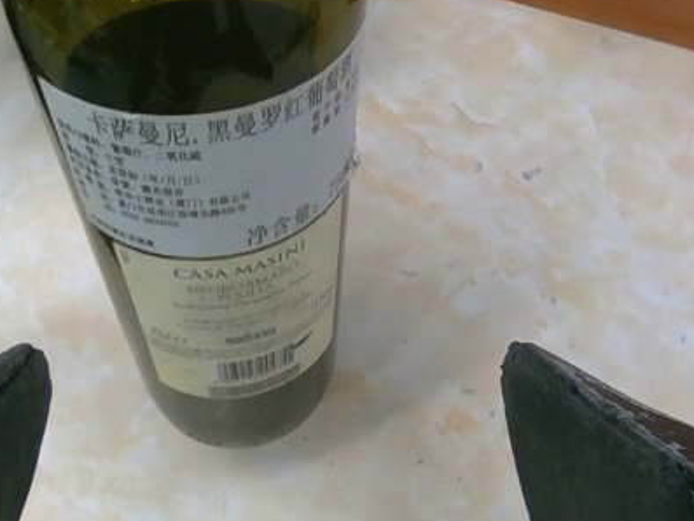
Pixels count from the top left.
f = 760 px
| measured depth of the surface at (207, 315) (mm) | 189 |
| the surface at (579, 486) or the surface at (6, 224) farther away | surface at (6, 224) |
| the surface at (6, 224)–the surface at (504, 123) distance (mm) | 258 |
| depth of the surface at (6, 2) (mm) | 132 |
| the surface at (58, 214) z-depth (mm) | 373 |
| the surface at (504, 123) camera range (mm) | 391 |
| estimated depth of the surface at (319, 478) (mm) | 309 |
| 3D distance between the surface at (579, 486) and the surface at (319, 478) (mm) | 208 |
